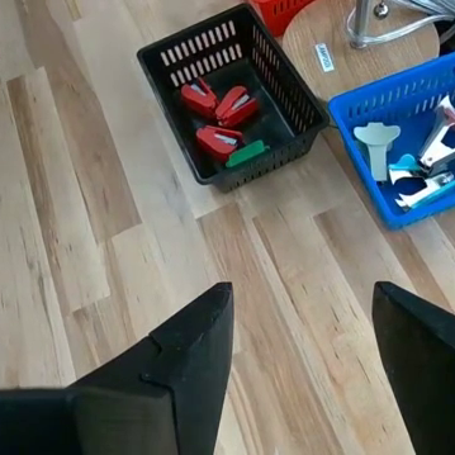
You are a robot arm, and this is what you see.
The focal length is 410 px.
the black basket at (236, 107) depth:
37.5 cm
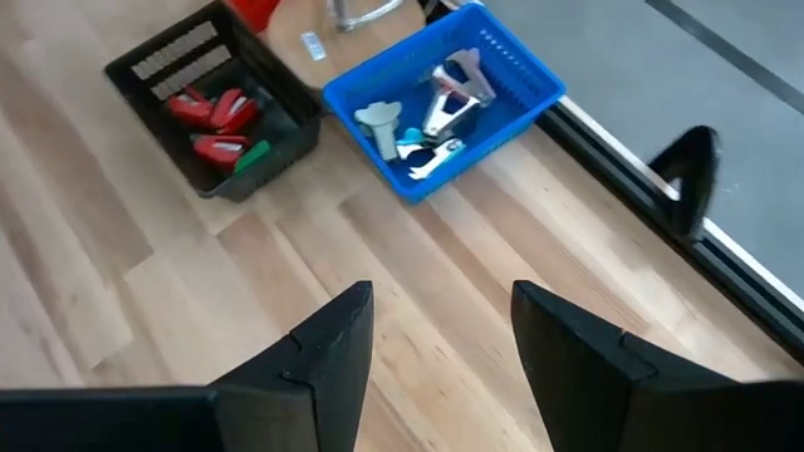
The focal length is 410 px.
the blue basket at (504, 94) depth:
35.8 cm
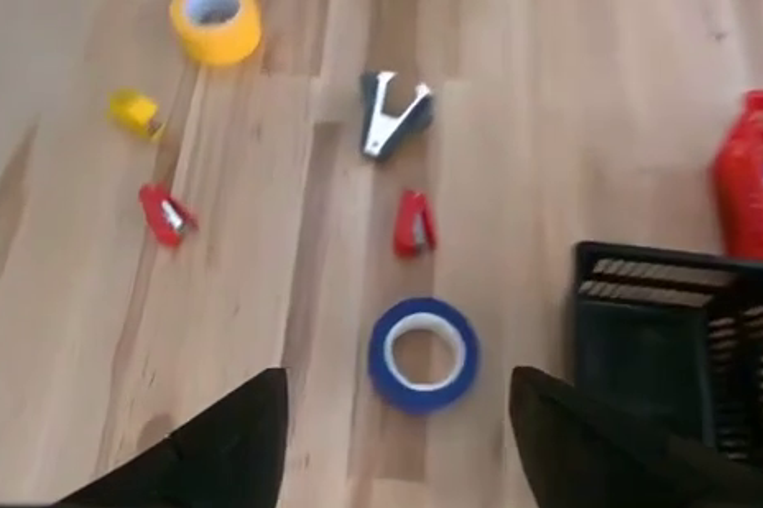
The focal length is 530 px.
the metal staple remover at (382, 129) depth:
35.1 cm
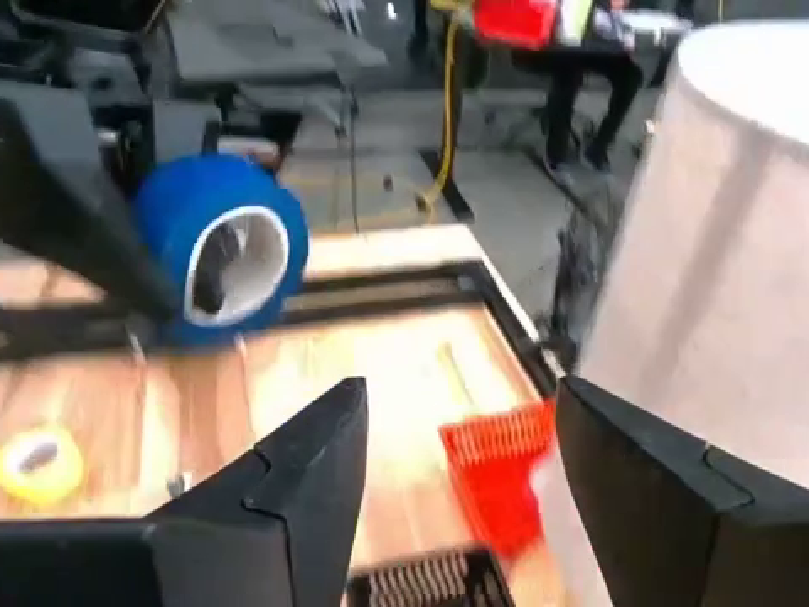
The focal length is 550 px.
the tall white cylinder at (779, 253) depth:
14.1 cm
